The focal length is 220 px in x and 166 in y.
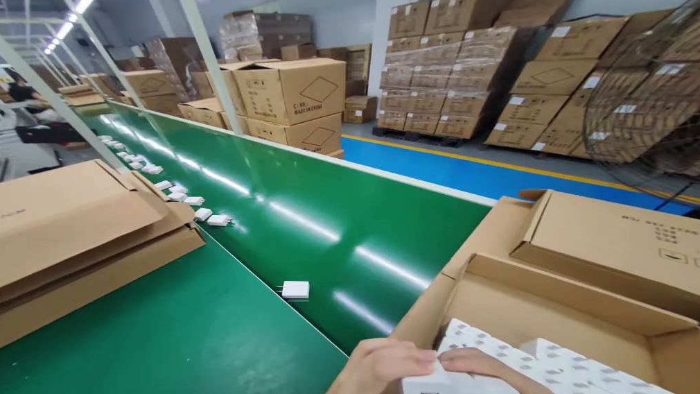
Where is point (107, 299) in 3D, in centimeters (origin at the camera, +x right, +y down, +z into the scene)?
(-42.4, 23.6, 29.8)

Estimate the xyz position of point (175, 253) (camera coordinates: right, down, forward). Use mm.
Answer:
(-344, 146, 373)

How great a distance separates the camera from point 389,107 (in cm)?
278.2

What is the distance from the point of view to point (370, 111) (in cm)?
343.9

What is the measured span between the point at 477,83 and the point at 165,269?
2.681 meters

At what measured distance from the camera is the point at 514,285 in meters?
0.407

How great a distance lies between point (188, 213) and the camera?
38.0cm

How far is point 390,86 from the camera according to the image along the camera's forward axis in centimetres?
273.3

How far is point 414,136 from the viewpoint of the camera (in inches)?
109.80

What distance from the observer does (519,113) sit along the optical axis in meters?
2.238

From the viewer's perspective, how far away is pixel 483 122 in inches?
92.49

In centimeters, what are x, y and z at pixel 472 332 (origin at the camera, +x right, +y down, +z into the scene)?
(16.0, 23.8, 29.7)

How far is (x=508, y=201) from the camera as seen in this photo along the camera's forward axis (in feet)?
2.117

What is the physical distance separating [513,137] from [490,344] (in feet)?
8.487
